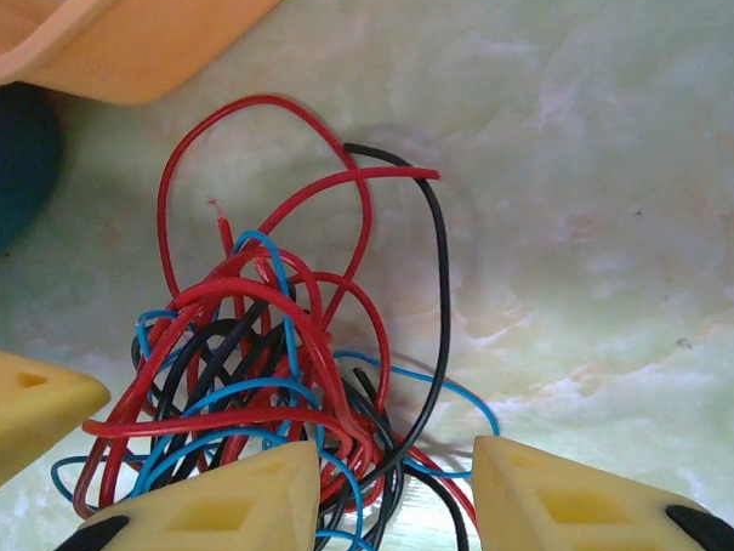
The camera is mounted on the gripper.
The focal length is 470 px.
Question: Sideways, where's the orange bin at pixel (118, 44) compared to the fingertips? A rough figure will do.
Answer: Left: 8cm.

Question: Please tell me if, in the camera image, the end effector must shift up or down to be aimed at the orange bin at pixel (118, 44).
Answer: Up.

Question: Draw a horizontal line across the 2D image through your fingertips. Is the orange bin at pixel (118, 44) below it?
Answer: No.

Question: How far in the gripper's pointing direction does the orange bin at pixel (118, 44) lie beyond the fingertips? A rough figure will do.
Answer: 9cm.

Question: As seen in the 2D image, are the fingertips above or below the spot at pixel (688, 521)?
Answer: Above.

